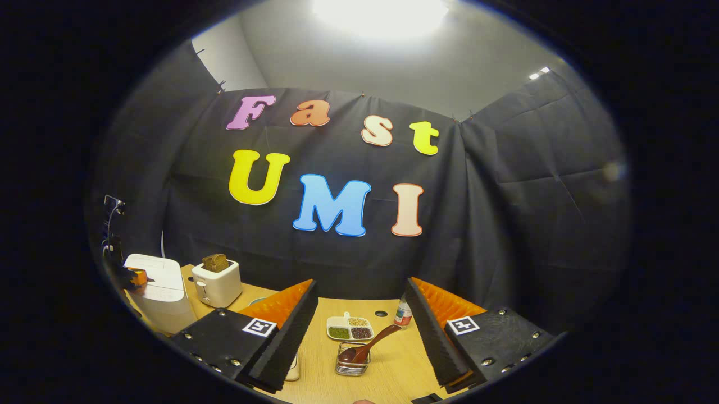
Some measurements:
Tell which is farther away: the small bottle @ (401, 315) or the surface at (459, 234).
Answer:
the surface at (459, 234)
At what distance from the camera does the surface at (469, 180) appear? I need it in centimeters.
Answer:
91.4 cm
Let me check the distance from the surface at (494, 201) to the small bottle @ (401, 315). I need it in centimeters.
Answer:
75.4 cm
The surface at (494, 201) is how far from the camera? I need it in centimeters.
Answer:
74.8 cm
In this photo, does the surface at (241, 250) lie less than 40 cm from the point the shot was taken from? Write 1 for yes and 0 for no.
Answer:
0
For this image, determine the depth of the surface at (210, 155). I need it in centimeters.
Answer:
70.7 cm
